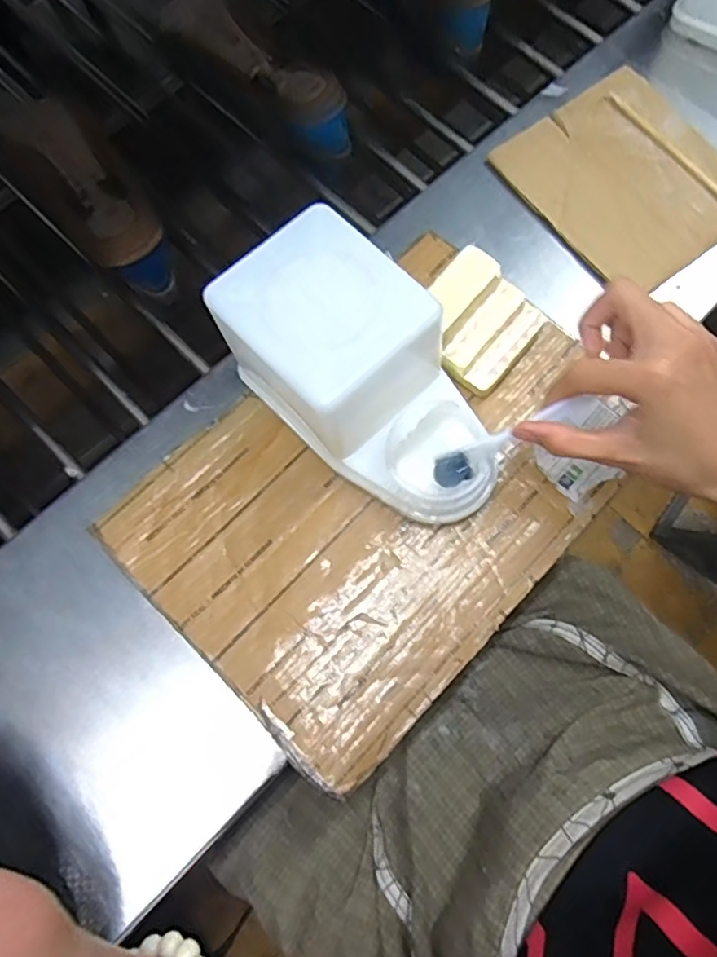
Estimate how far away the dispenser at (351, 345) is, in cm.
36.8
